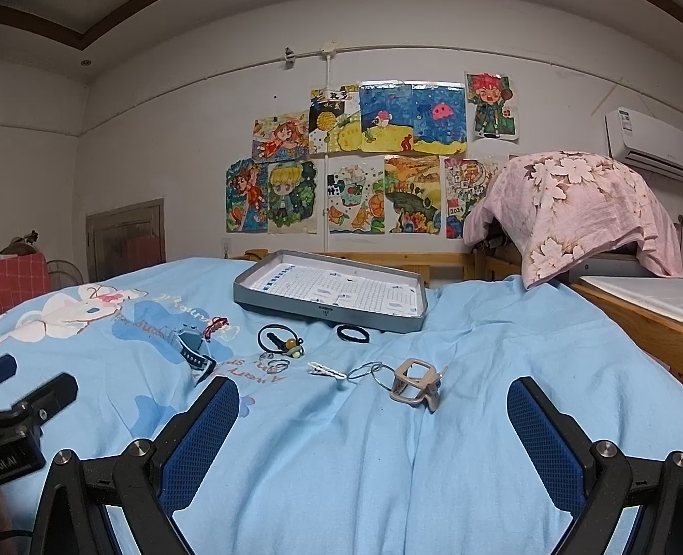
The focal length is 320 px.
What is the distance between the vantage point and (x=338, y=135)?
1.425m

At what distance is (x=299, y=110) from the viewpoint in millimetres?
1444

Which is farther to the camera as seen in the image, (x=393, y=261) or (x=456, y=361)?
(x=393, y=261)

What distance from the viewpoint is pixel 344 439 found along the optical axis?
24.0 cm

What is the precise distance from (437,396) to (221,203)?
5.174 ft

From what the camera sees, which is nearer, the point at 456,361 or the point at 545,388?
the point at 545,388

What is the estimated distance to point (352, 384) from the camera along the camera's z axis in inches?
13.45

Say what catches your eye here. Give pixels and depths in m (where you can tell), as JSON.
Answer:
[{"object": "white clip", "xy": [328, 370], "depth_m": 0.368}, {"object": "wooden bed rail", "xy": [678, 349]}, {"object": "pink flowered cloth", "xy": [575, 204], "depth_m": 0.563}, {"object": "black hair tie", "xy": [353, 334]}, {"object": "watch", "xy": [194, 354], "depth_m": 0.395}, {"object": "red checked cloth", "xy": [0, 287]}]

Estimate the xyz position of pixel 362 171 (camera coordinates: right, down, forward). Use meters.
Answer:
(0.090, -0.493, 1.430)

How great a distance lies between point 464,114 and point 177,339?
4.815ft

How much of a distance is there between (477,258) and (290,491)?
1.300m

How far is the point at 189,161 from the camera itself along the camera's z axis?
160.9 cm

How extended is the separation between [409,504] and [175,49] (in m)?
2.493

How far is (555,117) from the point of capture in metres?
1.181

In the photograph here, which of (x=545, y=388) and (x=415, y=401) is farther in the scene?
(x=415, y=401)

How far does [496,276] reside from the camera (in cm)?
120.1

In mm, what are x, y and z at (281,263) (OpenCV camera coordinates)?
(-147, -34, 774)

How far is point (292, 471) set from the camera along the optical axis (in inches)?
8.13
